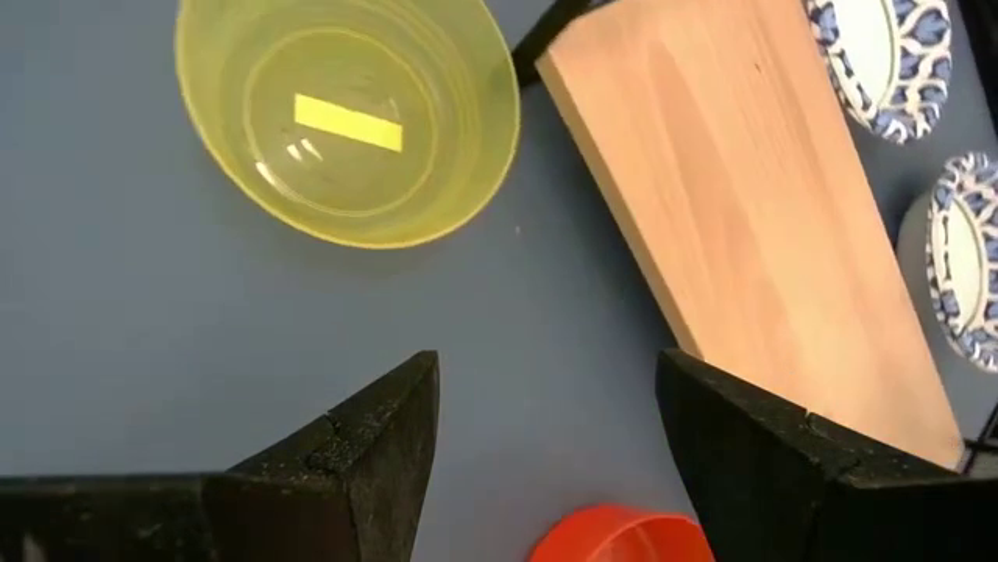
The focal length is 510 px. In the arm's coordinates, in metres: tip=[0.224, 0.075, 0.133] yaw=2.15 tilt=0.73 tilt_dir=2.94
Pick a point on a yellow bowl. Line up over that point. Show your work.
Yellow bowl: pixel (346, 116)
Spot straight below the gripper: (368, 366)
Gap right in the picture ≈ -0.016 m
Gap up in the picture ≈ 0.109 m
Picture right, in the arm's axes = (cos(yaw), sin(yaw)) = (cos(2.15), sin(2.15)) = (-0.547, 0.837)
Picture up, in the arm's axes = (-sin(yaw), cos(yaw)) = (-0.837, -0.547)
Move = gap right · picture right + gap up · picture up = -0.016 · (-0.547, 0.837) + 0.109 · (-0.837, -0.547) = (-0.082, -0.073) m
New position = tip + move = (0.224, 0.075) + (-0.082, -0.073) = (0.142, 0.002) m
Distance to move = √((-0.082)² + (-0.073)²) = 0.110 m
Lined up to begin with (within 0.02 m)? 0.110 ≥ 0.02, so no
